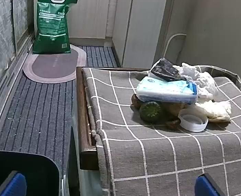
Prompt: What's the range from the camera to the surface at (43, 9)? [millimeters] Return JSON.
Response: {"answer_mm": 1261}

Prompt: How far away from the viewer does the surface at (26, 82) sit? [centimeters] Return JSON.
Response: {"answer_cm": 107.6}

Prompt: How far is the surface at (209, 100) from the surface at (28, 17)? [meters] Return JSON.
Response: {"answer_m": 1.517}

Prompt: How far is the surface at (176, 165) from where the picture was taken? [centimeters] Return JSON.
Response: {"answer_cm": 19.6}

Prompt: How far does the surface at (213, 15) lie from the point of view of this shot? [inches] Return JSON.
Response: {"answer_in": 19.0}

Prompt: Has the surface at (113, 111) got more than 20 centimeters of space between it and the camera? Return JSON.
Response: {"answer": true}

